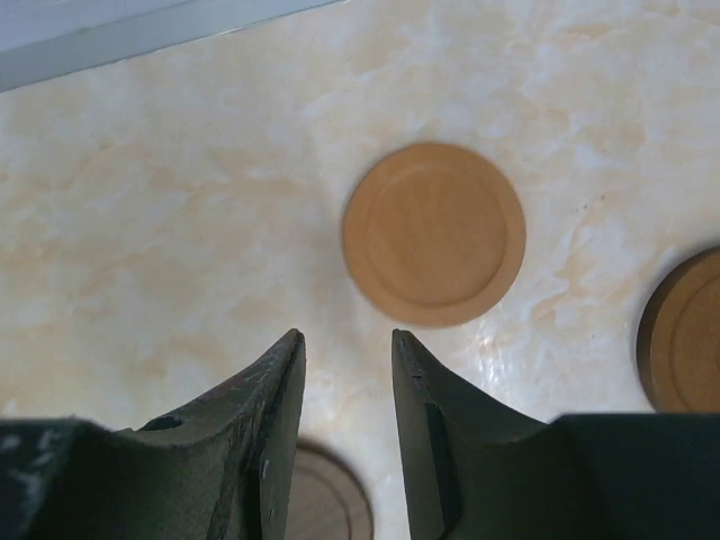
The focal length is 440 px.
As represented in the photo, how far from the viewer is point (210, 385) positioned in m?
0.228

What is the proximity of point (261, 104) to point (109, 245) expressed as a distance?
0.106 meters

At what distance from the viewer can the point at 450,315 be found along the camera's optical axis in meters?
0.217

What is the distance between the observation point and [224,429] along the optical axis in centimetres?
6.4

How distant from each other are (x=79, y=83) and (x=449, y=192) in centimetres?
19.5

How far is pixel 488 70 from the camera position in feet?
0.716

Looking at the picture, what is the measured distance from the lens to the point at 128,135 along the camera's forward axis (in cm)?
22.3

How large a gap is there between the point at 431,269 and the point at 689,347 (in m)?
0.131

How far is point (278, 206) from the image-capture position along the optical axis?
0.223 meters

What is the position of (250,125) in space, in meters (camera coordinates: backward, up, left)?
(-0.221, 0.075, 0.055)

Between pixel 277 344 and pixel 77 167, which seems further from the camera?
pixel 77 167

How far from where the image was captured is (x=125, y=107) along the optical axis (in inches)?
8.74

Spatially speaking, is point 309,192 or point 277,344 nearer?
point 277,344

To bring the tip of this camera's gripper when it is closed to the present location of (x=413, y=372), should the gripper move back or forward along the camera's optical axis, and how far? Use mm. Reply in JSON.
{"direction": "back", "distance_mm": 49}

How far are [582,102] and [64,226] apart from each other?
27.0 centimetres

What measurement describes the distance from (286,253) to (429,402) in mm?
153

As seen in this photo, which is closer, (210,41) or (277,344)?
(277,344)

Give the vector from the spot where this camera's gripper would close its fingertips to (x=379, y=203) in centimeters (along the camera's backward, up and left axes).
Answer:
(-6.7, 5.5, -1.3)

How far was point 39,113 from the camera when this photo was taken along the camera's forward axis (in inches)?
8.77

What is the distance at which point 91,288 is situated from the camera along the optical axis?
0.742 feet

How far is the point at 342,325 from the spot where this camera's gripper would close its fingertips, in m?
0.076

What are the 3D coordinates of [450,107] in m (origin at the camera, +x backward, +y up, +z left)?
(-0.219, 0.083, -0.045)

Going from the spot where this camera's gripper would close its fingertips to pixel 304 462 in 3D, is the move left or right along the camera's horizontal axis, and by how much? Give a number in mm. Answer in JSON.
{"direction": "left", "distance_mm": 24}

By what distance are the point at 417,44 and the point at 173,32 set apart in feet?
0.403

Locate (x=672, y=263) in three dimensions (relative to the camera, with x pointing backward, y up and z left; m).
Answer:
(-0.220, 0.005, -0.158)
